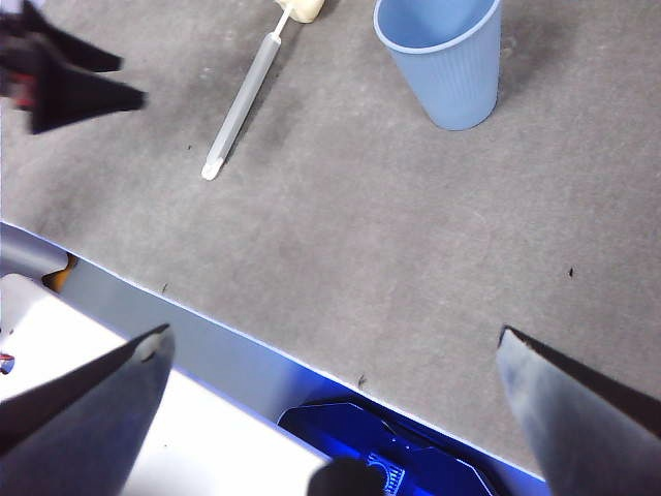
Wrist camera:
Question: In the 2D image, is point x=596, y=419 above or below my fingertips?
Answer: below

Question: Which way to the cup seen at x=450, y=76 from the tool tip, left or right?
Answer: right

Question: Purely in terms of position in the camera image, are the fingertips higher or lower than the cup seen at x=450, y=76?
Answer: lower

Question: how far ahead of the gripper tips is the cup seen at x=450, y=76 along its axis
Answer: 0.216 m

